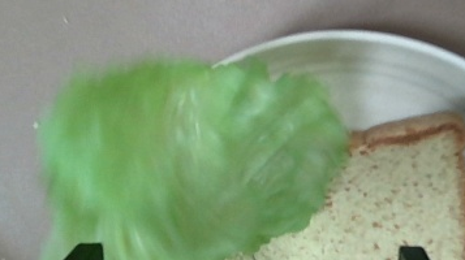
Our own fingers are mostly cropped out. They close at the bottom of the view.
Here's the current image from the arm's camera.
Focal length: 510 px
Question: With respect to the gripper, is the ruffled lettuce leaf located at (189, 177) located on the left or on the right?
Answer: Left.

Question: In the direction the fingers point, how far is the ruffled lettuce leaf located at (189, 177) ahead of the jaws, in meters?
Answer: Approximately 0.005 m.

